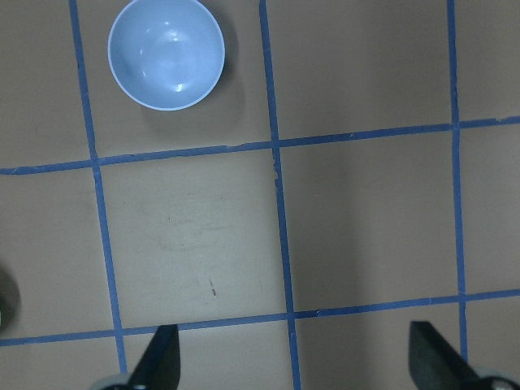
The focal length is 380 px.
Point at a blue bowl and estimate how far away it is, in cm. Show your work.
Position in the image: (166, 50)
Edge pixels: (108, 55), (224, 55)
Span in pixels = 224 - 108 = 116 px
Actual span ~ 13.5 cm
Depth = focal length * actual span / span in pixels = 380 * 13.5 / 116 = 44.2 cm
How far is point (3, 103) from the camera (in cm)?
49.4
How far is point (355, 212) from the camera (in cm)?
51.4
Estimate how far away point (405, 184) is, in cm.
51.1
